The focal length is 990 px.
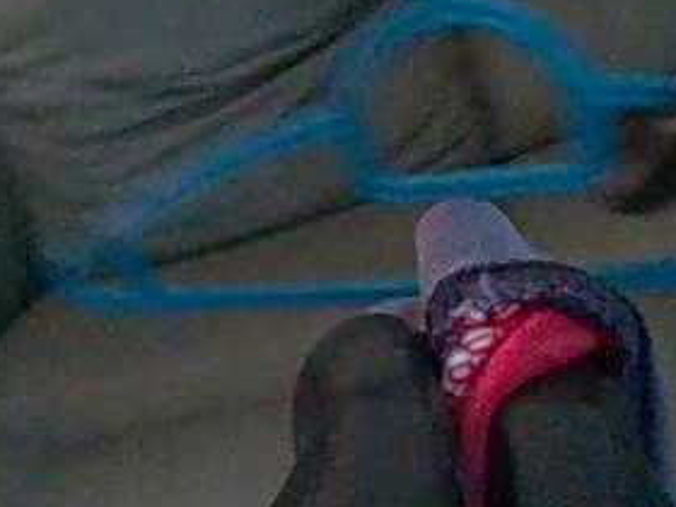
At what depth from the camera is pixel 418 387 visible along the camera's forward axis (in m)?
0.076

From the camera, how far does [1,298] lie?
35.21 inches

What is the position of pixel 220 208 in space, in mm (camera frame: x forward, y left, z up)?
(865, 103, 38)

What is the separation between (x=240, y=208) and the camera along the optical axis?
0.865 meters

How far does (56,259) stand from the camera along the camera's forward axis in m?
0.894

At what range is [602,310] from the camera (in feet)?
0.261

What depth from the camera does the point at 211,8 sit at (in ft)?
2.781

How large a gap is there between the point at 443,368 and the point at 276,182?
0.788 metres

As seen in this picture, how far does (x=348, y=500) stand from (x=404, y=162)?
804 millimetres

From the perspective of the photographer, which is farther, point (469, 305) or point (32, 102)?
point (32, 102)

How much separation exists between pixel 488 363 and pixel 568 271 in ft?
0.039

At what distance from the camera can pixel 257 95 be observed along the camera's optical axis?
2.822 ft

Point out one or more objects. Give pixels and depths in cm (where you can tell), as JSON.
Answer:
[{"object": "red cloth", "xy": [508, 344], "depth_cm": 7.7}, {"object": "blue hanger", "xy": [423, 8]}]

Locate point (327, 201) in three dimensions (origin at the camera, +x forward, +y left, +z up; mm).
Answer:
(861, 10, 44)

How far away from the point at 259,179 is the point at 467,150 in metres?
0.184

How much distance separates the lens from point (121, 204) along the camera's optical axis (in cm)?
87.4
